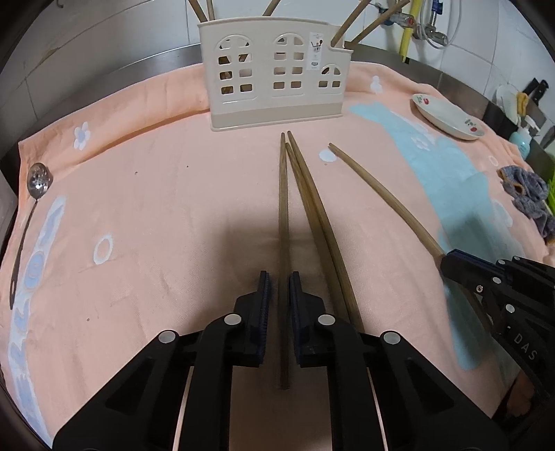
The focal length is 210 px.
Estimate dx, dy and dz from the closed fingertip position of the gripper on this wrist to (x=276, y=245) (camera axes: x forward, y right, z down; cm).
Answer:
(1.4, -0.1, -2.1)

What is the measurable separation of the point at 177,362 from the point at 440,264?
0.182 meters

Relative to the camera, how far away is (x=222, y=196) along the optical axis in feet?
0.563

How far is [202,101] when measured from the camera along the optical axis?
267 millimetres

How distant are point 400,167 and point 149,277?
26.2 centimetres

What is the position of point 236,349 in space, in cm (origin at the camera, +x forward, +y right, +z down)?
(6.7, -1.6, 4.5)

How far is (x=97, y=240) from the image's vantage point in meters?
0.140

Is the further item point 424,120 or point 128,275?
point 424,120

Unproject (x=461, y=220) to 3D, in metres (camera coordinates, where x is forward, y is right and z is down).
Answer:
(0.163, 0.189, -0.005)

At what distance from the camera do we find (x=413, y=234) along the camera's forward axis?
15.2 cm

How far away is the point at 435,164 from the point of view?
0.222 metres

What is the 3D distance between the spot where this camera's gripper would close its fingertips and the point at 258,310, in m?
0.045

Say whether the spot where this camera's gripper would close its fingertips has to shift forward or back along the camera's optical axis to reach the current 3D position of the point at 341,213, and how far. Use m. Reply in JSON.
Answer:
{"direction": "forward", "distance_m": 0.033}

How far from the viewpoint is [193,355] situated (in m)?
0.065

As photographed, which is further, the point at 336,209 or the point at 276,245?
the point at 336,209

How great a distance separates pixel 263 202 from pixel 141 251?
104mm

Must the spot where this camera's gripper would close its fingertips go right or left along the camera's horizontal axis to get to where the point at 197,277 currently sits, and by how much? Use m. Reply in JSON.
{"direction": "left", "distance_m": 0.052}

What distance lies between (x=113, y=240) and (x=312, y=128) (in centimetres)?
25.2

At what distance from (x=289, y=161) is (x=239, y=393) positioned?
19.5cm

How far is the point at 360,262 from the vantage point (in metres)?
0.136

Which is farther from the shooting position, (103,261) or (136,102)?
(136,102)

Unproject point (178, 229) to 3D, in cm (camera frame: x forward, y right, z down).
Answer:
(15.0, -7.7, 0.4)

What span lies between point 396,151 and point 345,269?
0.614ft

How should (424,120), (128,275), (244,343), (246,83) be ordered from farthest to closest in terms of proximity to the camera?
(424,120) > (246,83) > (128,275) > (244,343)

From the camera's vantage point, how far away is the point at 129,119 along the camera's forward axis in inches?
9.14

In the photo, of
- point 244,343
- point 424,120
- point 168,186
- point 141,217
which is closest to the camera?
point 244,343

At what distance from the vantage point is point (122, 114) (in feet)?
0.736
